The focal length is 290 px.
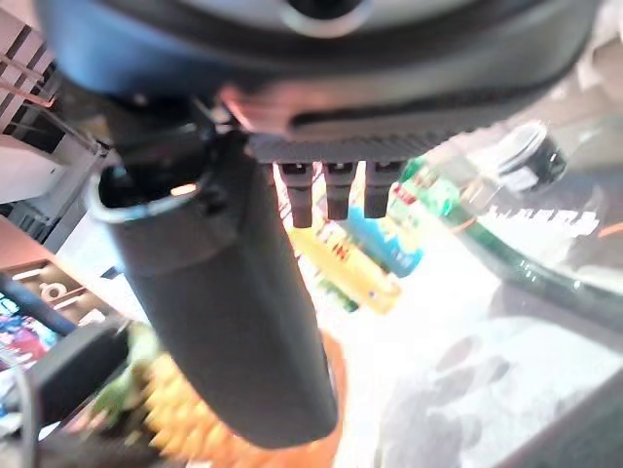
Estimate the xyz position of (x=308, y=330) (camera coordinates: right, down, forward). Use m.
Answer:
(-0.001, 0.026, 0.087)

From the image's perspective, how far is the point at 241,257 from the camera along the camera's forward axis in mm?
63

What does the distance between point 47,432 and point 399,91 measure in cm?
26.9

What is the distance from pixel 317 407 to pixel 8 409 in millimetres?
224

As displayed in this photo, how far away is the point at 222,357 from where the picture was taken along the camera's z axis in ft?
0.249

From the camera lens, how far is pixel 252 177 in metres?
0.064

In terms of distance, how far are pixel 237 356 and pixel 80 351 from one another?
205mm

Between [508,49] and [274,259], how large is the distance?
5.7 cm

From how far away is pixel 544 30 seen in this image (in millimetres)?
42

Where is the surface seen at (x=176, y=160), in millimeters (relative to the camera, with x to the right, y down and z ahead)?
(-26, -16, 57)

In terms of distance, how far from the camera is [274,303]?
7.3 centimetres

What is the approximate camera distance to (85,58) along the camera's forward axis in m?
0.043

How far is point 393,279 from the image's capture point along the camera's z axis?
454 millimetres

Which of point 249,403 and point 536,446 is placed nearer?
point 249,403

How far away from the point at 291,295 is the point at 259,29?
58 millimetres

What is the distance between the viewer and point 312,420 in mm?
101

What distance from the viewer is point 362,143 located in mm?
64

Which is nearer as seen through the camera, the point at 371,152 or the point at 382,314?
the point at 371,152

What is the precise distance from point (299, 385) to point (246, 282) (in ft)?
0.137

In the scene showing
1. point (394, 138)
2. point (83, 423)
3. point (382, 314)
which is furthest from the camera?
point (382, 314)

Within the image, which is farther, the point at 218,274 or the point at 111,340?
the point at 111,340

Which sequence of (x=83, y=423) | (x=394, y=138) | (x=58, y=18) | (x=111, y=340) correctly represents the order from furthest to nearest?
1. (x=111, y=340)
2. (x=83, y=423)
3. (x=394, y=138)
4. (x=58, y=18)

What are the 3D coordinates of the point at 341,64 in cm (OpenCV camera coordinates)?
(0.5, -2.7, 4.5)
